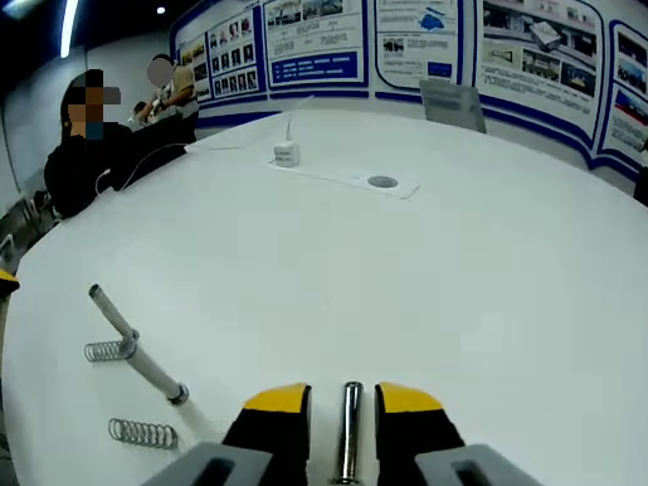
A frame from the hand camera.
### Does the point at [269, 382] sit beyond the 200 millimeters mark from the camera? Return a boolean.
false

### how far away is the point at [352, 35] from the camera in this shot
around 1694 millimeters

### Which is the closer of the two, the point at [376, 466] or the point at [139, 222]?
the point at [376, 466]

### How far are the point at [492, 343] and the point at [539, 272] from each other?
around 112 millimeters

